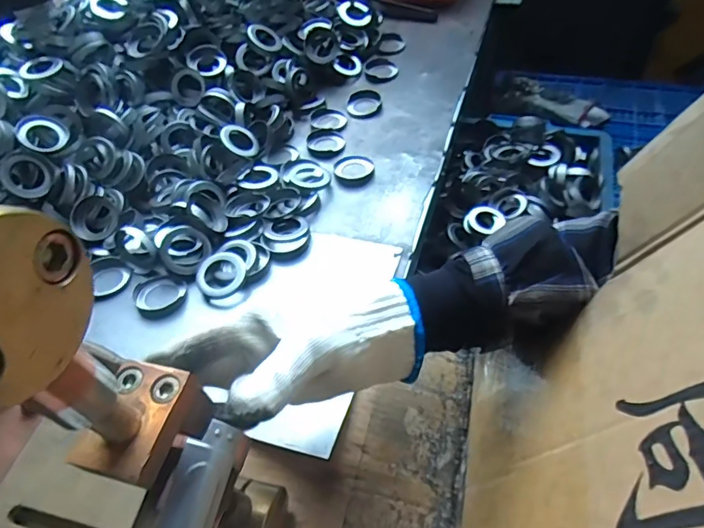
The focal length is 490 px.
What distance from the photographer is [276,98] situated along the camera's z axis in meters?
0.71

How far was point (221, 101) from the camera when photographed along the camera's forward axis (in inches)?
26.51

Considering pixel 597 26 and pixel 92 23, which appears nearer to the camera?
pixel 92 23

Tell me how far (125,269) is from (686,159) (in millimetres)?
524

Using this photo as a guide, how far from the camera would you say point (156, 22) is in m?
0.68

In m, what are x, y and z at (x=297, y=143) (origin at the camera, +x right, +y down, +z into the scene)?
(-0.076, -0.169, 0.689)

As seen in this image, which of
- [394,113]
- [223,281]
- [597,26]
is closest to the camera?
[223,281]

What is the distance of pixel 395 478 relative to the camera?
40.3 cm

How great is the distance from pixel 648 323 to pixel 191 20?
712mm

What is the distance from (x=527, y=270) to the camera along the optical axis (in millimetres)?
349

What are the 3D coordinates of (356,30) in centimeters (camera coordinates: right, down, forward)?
(0.8, -38.1, 80.3)

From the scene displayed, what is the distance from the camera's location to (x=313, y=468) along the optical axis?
0.40 metres

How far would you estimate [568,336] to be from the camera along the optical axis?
347 millimetres

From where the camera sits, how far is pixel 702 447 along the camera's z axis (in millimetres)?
216

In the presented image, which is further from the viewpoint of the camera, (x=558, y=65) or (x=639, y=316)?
(x=558, y=65)

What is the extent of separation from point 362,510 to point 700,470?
0.25 metres

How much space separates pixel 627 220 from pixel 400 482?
26.3 cm

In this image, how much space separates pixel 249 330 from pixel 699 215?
27.3 centimetres

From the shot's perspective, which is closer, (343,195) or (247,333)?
(247,333)

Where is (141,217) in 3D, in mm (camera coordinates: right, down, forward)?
(-242, -53, 566)

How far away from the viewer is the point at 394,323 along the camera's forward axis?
1.111ft

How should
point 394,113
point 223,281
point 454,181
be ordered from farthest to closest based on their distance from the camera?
point 454,181
point 394,113
point 223,281

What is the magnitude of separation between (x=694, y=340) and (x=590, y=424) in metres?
0.08
